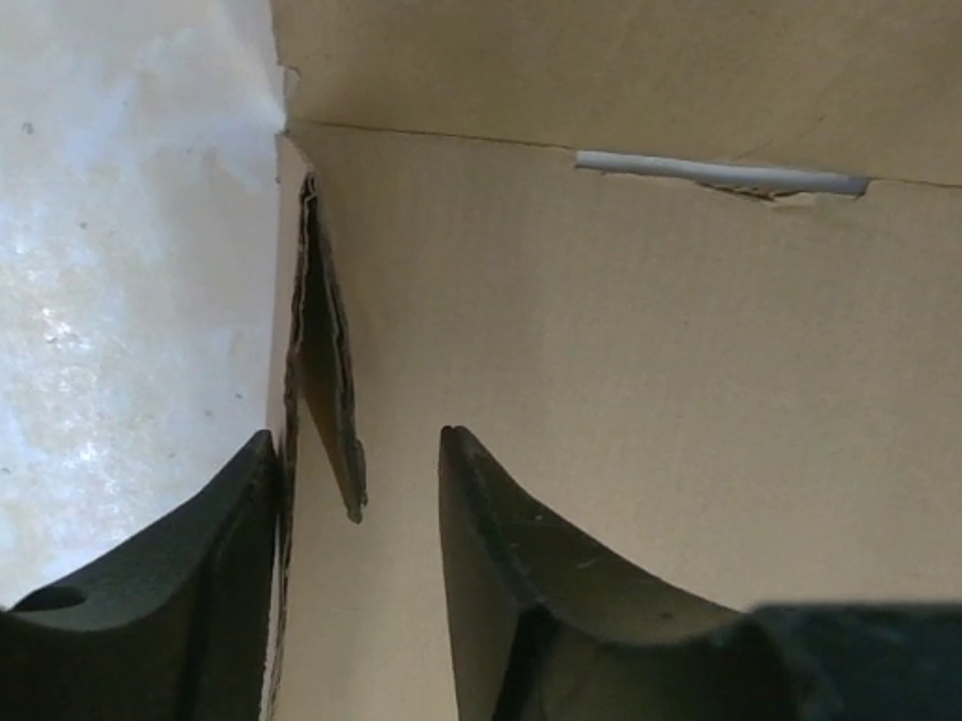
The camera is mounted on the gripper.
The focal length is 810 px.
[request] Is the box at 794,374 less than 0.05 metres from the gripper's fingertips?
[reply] No
